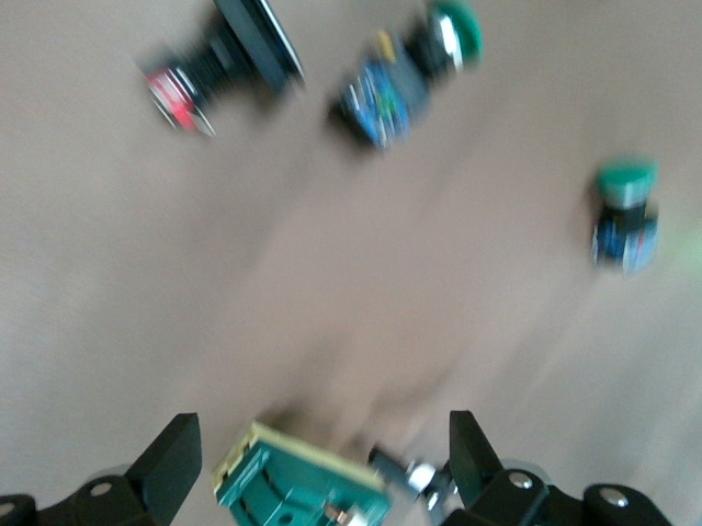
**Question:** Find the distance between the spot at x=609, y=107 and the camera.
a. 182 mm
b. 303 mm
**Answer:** b.

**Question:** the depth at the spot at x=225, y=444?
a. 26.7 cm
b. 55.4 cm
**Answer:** a.

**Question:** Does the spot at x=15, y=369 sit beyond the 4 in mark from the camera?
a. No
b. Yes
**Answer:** b.

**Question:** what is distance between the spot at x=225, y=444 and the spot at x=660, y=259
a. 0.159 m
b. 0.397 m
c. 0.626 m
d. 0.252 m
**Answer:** b.

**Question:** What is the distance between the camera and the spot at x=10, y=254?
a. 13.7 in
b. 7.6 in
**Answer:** b.

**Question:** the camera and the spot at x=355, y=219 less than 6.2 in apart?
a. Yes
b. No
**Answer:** b.

